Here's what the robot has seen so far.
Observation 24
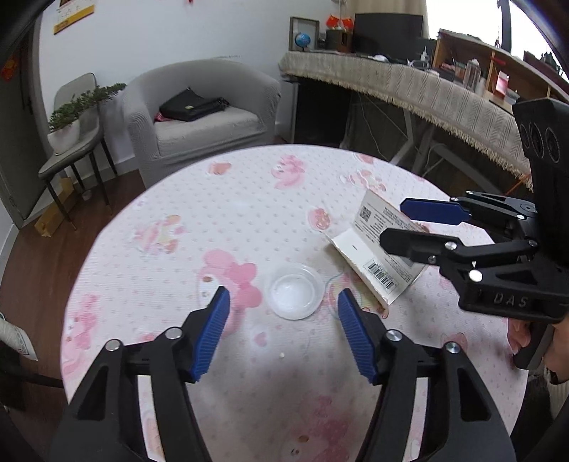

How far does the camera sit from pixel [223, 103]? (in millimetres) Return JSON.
{"value_mm": 961}
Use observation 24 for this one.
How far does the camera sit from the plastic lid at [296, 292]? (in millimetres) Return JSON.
{"value_mm": 151}
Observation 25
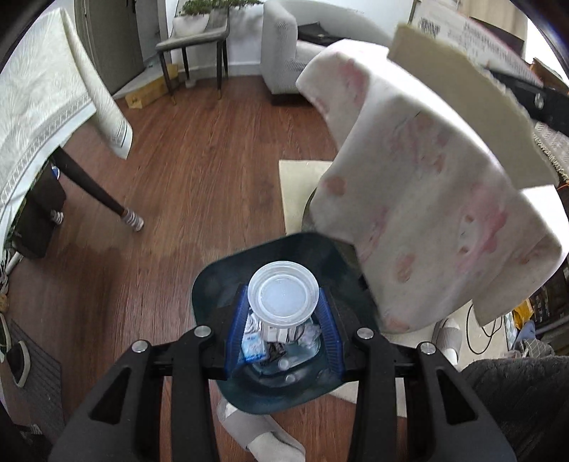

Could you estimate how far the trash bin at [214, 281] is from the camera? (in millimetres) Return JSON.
{"value_mm": 319}
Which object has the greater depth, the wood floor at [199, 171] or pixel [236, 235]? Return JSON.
{"value": "wood floor at [199, 171]"}
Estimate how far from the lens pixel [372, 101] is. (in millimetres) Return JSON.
{"value_mm": 141}
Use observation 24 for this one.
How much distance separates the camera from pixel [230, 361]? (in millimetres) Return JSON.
{"value_mm": 114}
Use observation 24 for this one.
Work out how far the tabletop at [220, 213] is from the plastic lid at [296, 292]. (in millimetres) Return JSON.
{"value_mm": 105}
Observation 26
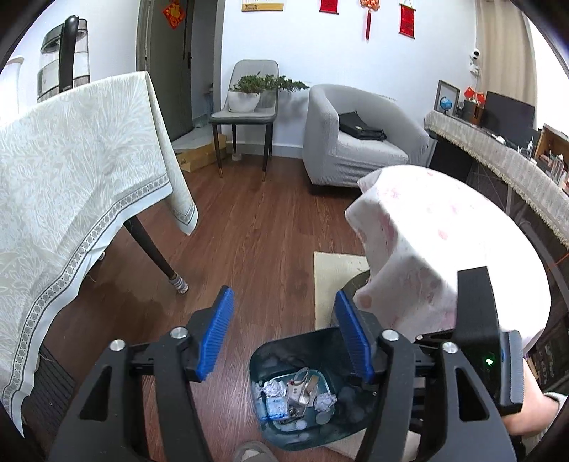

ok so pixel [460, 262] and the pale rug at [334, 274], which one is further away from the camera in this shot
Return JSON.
{"value": "pale rug at [334, 274]"}
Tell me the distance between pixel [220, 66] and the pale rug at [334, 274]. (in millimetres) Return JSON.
{"value_mm": 1689}
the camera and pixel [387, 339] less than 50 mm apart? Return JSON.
{"value": false}
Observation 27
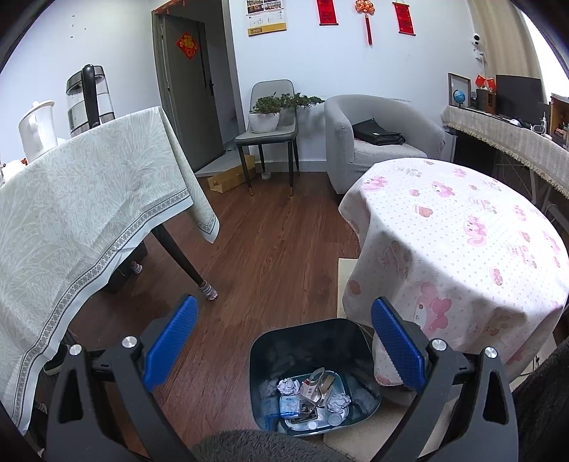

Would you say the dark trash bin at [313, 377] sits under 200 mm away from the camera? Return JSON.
{"value": false}
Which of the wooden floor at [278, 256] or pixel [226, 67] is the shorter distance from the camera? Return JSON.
{"value": "wooden floor at [278, 256]"}
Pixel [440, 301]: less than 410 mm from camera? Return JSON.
{"value": true}
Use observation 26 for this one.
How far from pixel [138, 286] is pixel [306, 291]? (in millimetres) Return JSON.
{"value_mm": 673}
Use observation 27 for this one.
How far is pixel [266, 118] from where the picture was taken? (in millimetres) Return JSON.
{"value_mm": 1302}
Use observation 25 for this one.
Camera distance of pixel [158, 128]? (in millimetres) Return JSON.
{"value_mm": 915}
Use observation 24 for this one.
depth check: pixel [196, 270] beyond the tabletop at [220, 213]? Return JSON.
{"value": false}
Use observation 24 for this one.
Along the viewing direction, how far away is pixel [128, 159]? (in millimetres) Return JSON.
{"value_mm": 1171}
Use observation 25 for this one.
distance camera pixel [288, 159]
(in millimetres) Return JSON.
{"value_mm": 813}
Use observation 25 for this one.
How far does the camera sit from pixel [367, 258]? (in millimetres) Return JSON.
{"value_mm": 238}
